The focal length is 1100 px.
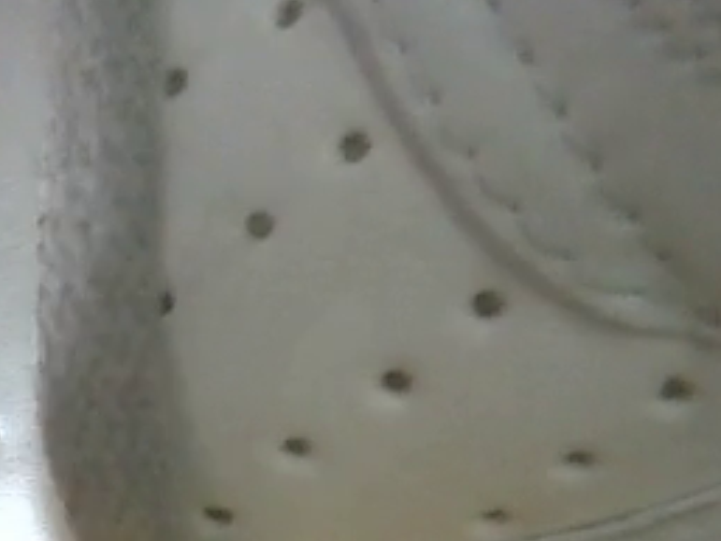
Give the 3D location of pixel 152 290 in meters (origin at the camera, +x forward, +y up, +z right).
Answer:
(0.064, -0.001, -0.012)

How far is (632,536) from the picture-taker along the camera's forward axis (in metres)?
0.066

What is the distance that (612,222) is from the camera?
5.9 centimetres

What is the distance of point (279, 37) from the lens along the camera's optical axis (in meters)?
0.062

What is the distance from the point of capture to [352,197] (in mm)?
61

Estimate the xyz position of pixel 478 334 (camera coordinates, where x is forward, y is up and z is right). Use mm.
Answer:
(61, -4, 6)

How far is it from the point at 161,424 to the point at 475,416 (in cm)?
1.9

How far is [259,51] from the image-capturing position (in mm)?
62

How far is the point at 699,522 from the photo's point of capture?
0.066m

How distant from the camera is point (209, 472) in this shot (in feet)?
0.215

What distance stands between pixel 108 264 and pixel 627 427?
0.102 ft

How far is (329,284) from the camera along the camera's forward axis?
0.062 m

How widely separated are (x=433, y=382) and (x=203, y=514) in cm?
1.7

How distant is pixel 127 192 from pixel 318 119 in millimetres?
12
